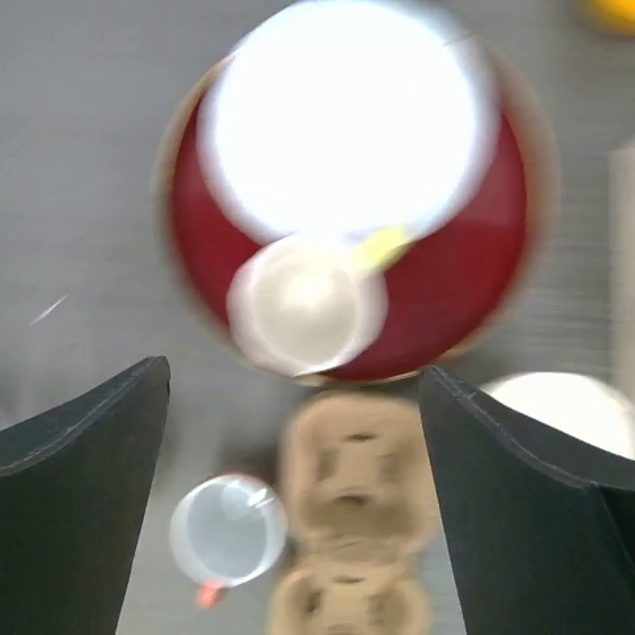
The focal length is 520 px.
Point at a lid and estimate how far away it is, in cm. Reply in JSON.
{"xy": [229, 523], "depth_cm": 35.4}
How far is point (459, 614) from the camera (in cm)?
40.2
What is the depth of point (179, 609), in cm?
41.9
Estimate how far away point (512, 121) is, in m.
0.418
